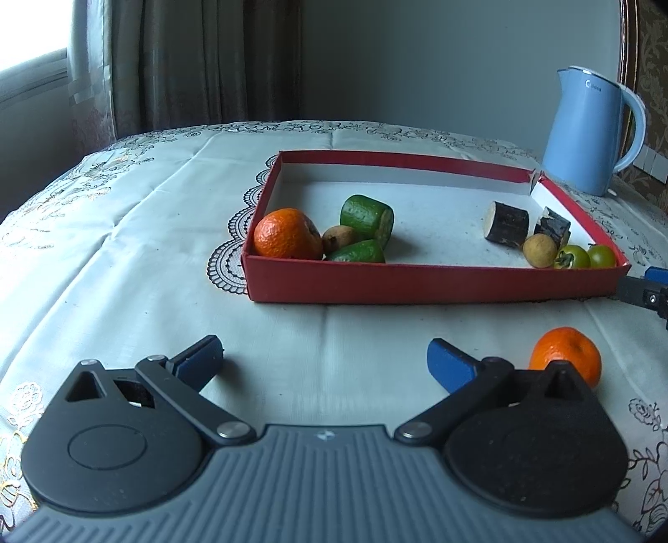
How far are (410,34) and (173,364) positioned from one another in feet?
4.16

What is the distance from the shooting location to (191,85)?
696 mm

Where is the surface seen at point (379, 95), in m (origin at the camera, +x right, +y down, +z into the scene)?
(0.207, -0.669, 1.084)

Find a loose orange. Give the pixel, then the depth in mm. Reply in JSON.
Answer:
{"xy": [568, 345], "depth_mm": 118}

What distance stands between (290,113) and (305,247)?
124.3 centimetres

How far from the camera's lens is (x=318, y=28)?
0.99m

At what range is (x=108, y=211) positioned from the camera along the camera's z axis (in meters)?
0.27

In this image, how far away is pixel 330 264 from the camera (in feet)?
0.52

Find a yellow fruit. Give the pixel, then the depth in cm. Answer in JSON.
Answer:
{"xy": [539, 250], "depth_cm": 20.6}

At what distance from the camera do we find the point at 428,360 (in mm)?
137

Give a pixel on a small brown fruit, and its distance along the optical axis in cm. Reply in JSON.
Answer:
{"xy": [338, 238], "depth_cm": 19.5}

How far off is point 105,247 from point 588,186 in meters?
0.70

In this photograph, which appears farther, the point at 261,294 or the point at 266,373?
the point at 261,294

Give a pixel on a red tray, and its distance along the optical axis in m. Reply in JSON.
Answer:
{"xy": [417, 284], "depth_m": 0.169}

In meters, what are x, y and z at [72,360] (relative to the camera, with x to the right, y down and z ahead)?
(-0.149, 0.056, 0.132)

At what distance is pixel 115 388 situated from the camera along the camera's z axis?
0.230 ft

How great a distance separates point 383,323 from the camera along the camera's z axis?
17.3 cm

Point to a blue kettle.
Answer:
[589, 133]

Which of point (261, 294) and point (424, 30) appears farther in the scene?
point (424, 30)

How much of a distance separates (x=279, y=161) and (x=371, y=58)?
1.02m

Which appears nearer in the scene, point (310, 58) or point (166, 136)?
point (166, 136)

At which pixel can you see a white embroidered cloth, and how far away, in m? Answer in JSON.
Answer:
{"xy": [125, 233], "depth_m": 0.239}

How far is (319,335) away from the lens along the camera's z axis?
0.542 ft
